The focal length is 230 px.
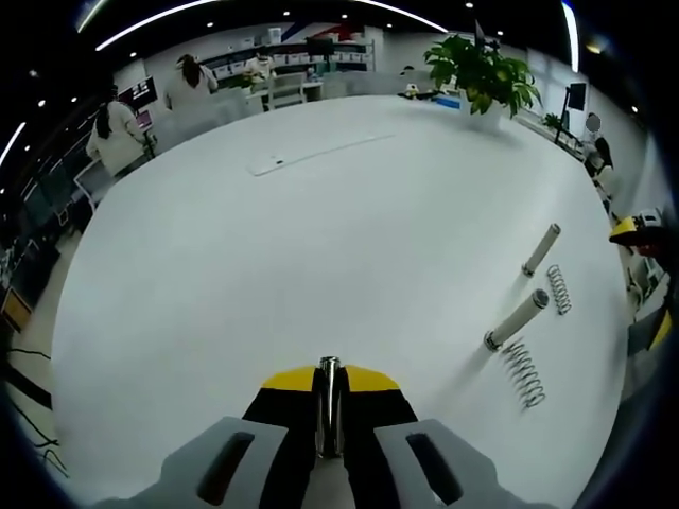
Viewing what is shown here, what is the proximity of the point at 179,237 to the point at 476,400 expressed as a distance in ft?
1.063

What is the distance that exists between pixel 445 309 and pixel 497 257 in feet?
0.299

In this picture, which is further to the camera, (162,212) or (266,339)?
(162,212)

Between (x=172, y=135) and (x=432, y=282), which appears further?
(x=172, y=135)

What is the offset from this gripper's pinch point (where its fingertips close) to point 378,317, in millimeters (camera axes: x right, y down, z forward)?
(26, -22, 32)

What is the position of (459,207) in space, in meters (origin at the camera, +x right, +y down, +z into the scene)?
(0.147, -0.067, 0.230)

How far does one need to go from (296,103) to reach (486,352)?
3.119 metres

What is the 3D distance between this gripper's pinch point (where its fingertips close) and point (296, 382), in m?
0.035

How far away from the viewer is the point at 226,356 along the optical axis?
131mm

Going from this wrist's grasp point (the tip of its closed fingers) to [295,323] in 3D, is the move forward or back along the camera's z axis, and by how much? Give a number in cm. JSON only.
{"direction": "forward", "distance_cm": 3.2}

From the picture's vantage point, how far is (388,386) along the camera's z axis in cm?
8.4

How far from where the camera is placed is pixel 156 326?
0.472 ft

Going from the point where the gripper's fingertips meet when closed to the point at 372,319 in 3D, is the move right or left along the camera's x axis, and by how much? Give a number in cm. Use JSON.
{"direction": "right", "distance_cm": 2.2}

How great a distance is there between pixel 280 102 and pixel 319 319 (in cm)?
299.9

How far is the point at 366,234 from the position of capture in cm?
20.2

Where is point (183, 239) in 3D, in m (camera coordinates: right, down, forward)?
(-0.179, -0.029, 0.218)

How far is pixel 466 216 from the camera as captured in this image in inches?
8.54

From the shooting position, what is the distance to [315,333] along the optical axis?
0.469 feet

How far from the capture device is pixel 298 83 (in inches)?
84.13

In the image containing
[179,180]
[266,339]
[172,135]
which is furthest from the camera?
[172,135]

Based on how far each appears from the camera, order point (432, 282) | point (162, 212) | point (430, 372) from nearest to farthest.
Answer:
point (430, 372) < point (432, 282) < point (162, 212)

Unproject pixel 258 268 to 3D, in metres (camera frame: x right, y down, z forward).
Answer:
(-0.065, 0.004, 0.182)

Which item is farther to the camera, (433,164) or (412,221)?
(433,164)

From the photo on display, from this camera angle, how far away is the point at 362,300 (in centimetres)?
15.8

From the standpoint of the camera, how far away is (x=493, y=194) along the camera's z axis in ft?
0.826

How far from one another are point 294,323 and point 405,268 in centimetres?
9.6

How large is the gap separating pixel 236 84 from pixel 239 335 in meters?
3.659
